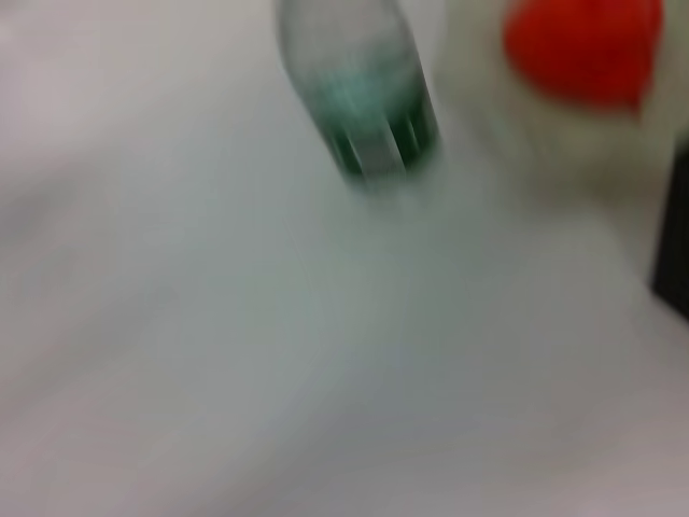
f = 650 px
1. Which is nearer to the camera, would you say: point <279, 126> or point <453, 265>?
Point <453, 265>
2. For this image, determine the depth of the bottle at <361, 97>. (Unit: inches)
About 11.8 inches
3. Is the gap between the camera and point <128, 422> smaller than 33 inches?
Yes
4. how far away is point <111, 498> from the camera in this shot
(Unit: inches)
About 12.5 inches
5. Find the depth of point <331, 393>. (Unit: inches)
About 12.3 inches
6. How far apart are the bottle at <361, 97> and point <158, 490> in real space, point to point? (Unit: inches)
About 8.2 inches
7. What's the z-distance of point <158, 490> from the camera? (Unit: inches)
About 12.3 inches
